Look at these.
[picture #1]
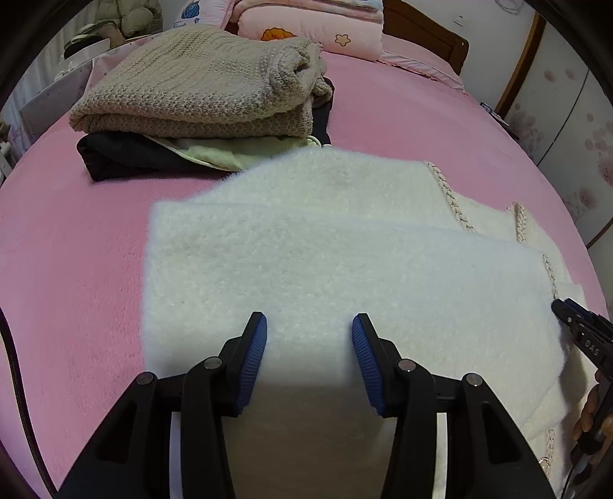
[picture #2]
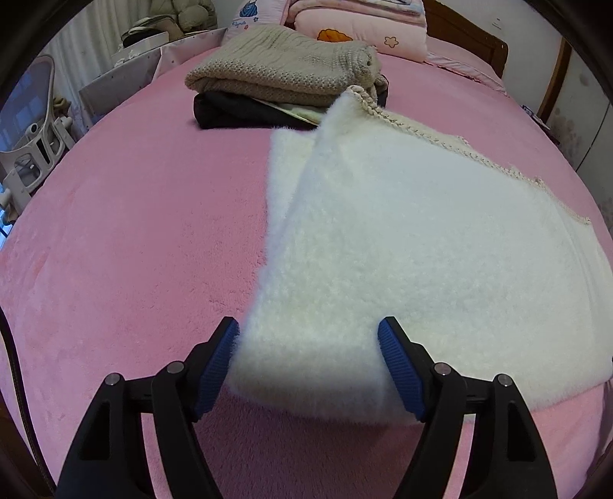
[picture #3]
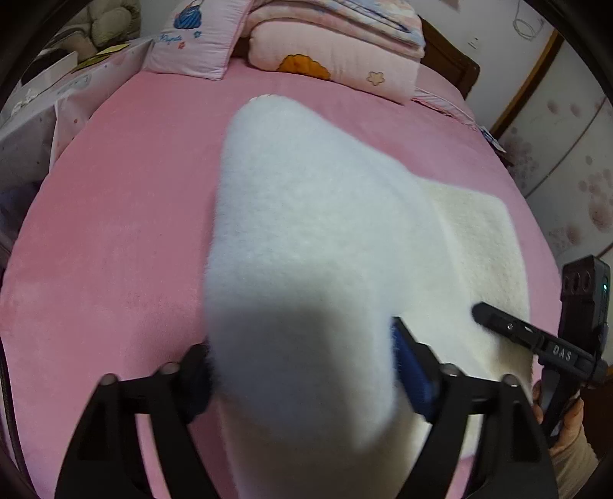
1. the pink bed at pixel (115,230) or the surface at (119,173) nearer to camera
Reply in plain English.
Checking the pink bed at pixel (115,230) against the surface at (119,173), the one with less depth is the pink bed at pixel (115,230).
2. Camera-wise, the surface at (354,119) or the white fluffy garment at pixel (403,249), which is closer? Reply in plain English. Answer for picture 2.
Of the surface at (354,119) and the white fluffy garment at pixel (403,249), the one in front from the camera's view is the white fluffy garment at pixel (403,249).
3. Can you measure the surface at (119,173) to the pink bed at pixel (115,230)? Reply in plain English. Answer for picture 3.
The distance of the surface at (119,173) from the pink bed at pixel (115,230) is about 13.7 cm.
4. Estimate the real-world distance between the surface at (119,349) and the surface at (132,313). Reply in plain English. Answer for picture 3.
The Euclidean distance from the surface at (119,349) to the surface at (132,313) measures 5.0 cm.
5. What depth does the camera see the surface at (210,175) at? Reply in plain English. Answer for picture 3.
In camera coordinates, the surface at (210,175) has a depth of 36.2 cm.
